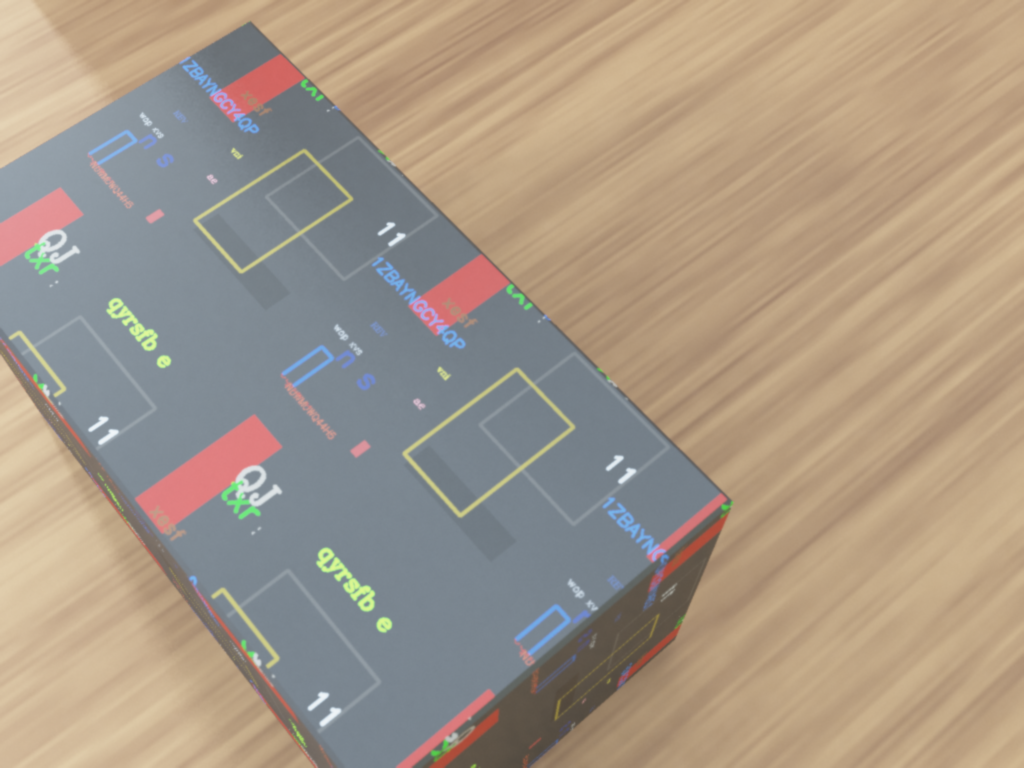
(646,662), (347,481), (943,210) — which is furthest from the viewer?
(943,210)

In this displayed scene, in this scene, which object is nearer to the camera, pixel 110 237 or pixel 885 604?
pixel 110 237

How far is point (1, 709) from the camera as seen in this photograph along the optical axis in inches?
9.83

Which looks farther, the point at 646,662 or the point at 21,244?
the point at 646,662

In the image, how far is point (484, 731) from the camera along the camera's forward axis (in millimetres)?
190

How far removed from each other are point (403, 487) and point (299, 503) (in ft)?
0.050

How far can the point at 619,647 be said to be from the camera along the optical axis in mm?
218

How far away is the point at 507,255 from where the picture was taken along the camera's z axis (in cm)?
29.9

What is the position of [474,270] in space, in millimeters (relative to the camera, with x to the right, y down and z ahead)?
(-6, -18, 213)

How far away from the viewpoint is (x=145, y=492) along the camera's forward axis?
194mm

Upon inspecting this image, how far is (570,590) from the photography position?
0.617 feet

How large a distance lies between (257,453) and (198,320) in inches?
1.01

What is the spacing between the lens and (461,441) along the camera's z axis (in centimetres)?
19.9

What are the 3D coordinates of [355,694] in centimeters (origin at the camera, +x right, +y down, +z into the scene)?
(-2.1, 4.3, 18.1)

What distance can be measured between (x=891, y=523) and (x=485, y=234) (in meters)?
0.109

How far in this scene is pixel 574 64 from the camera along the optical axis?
12.81 inches

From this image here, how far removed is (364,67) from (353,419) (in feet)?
0.491

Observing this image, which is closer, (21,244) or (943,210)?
(21,244)

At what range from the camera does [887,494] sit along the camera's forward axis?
0.273 m

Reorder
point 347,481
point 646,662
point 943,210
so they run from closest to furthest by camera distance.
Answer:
point 347,481, point 646,662, point 943,210

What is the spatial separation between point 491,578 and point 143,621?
0.100m

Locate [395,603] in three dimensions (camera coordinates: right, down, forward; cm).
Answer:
(-1.6, 3.1, 18.7)

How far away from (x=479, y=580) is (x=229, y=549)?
0.119ft
